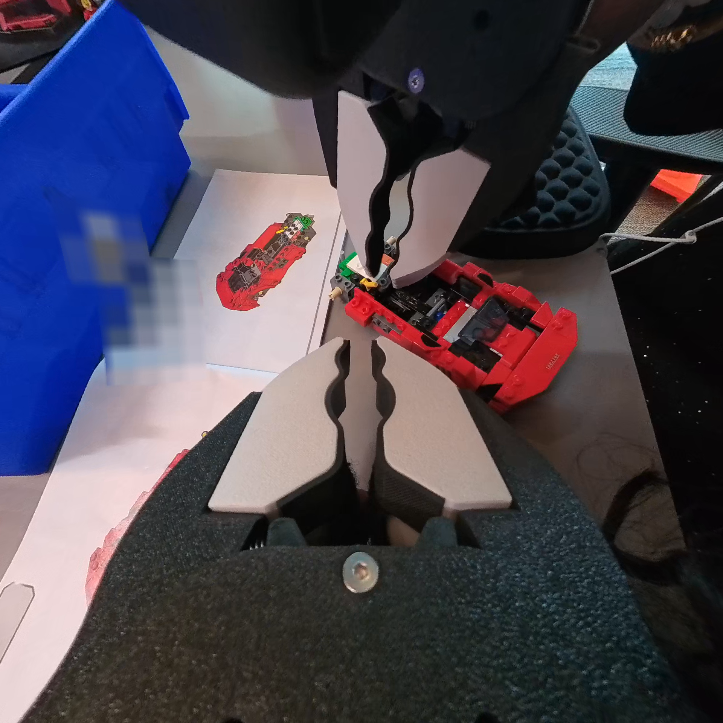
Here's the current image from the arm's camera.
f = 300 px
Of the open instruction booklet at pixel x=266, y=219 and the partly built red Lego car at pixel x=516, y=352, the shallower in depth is the partly built red Lego car.
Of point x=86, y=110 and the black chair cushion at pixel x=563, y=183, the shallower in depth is point x=86, y=110.
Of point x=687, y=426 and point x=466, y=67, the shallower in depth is point x=466, y=67.
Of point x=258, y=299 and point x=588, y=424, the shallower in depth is point x=588, y=424.
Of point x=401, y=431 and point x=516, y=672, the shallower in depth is point x=516, y=672.
